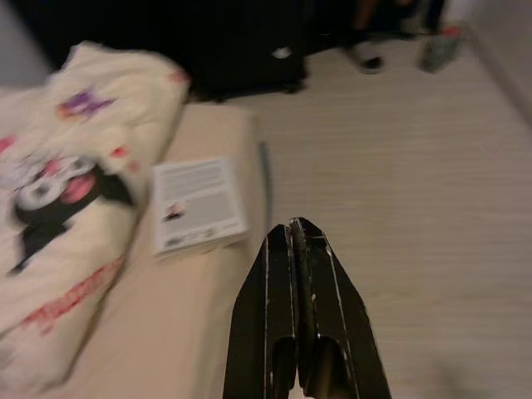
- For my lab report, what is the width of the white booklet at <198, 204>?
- 14.4 cm.
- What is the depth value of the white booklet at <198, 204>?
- 57.3 cm.
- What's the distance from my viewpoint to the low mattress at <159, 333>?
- 43.5 cm.
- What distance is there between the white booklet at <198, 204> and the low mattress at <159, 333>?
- 21.5 cm.
